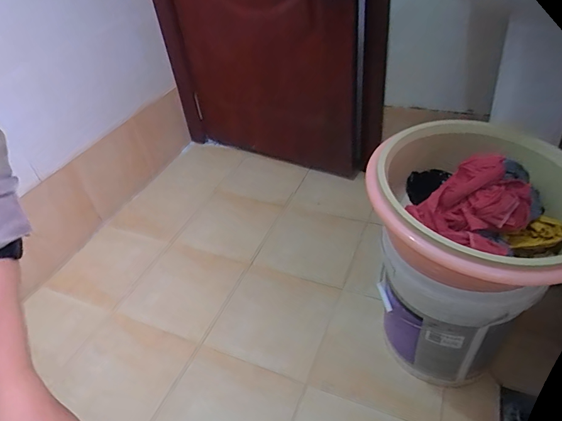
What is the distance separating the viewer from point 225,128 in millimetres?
1785

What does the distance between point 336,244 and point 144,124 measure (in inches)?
35.03

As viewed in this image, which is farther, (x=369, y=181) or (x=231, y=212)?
(x=231, y=212)

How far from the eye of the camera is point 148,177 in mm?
1618

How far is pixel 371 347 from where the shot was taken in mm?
1031

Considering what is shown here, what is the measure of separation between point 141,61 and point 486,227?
1.366 metres

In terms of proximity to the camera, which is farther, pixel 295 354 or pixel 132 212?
pixel 132 212

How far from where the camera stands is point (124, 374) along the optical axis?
1119mm

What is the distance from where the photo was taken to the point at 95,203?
147.0cm

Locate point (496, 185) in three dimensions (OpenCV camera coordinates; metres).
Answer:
(0.374, -0.043, 0.697)

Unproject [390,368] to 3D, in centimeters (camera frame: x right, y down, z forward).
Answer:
(26.8, 38.8, 98.7)

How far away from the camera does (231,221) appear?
1481 mm

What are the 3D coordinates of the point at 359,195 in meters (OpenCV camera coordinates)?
(0.280, -0.052, 1.425)

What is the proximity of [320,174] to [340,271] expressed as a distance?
46.1 centimetres

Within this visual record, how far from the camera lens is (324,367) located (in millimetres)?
999

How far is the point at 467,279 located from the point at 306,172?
1.001 meters

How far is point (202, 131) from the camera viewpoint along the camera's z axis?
1.849 m

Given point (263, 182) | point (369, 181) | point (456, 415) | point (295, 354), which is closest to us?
point (369, 181)

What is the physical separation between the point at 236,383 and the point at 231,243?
504 mm

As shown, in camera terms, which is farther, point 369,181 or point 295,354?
point 295,354

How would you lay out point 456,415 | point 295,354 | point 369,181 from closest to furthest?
point 369,181 → point 456,415 → point 295,354

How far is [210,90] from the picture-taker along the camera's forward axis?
66.37 inches

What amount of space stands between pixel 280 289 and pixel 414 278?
21.19 inches
